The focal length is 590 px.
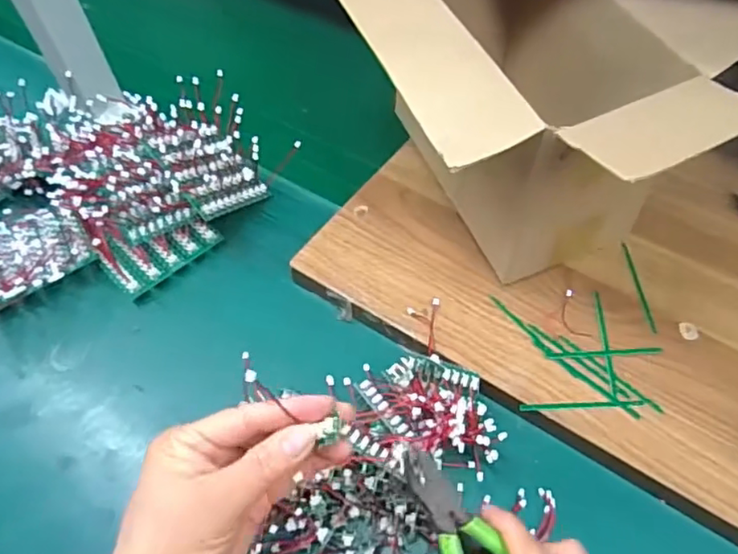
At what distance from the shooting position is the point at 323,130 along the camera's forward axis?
8.148ft

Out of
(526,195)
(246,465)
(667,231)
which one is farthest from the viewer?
(667,231)

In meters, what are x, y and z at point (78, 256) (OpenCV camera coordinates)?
(-0.239, -0.019, 0.526)

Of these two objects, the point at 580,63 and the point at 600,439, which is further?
the point at 580,63

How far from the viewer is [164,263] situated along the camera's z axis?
520 millimetres

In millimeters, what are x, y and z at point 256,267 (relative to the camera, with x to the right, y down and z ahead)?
(-95, -9, 526)

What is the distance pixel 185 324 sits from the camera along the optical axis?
0.50 metres

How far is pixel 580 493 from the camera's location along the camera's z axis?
0.40 meters

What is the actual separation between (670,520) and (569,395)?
0.10 m

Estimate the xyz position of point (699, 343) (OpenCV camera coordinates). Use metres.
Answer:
(0.251, 0.051, 0.426)

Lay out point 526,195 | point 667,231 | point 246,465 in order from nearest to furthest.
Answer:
point 246,465 < point 526,195 < point 667,231

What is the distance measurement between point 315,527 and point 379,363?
120 mm

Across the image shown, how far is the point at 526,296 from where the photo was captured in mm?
459

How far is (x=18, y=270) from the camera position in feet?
1.65

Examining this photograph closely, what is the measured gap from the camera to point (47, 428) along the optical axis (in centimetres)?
45.8

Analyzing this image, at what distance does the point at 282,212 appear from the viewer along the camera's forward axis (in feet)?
1.83

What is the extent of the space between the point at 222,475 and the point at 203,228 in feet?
0.92

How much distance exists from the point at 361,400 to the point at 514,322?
0.419 feet

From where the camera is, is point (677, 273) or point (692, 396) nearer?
point (692, 396)

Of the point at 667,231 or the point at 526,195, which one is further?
the point at 667,231

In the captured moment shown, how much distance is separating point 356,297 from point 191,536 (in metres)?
0.22

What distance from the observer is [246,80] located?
253.3 centimetres

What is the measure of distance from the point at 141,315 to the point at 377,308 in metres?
0.19
